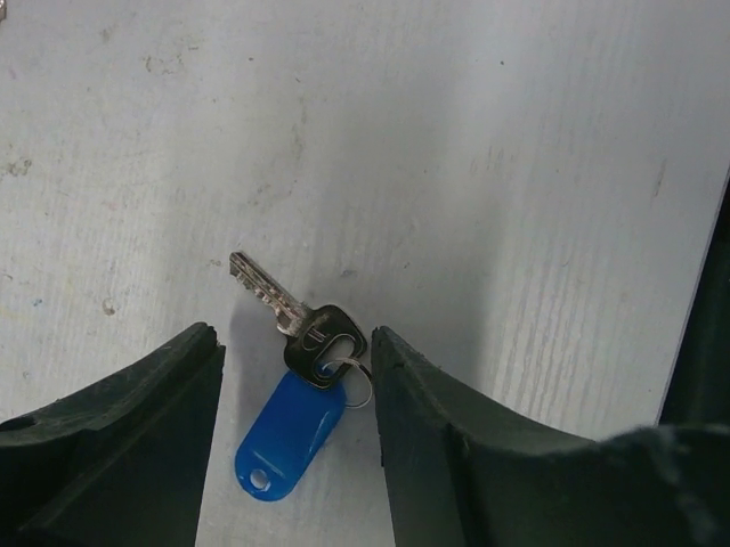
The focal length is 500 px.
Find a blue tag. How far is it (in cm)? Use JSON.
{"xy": [300, 415], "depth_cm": 15.4}
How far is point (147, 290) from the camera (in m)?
0.17
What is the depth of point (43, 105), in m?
0.18
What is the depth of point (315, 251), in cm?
15.7
